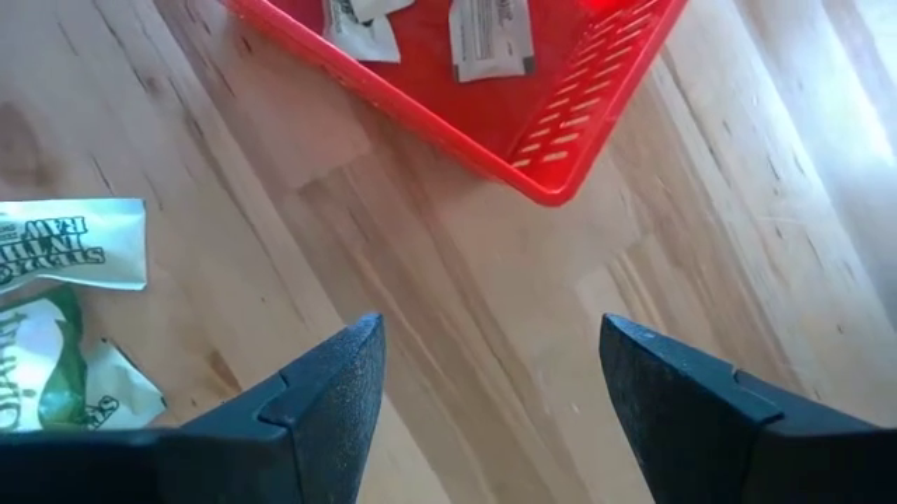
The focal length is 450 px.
Prompt: If you covered the half of the photo that doesn't show the packet at [73, 240], which half would stay visible, right or left?
Response: Left

Prompt: Which direction of camera yaw, left or right, would bring the packet at [73, 240] closer to the middle of the image?
Response: Left

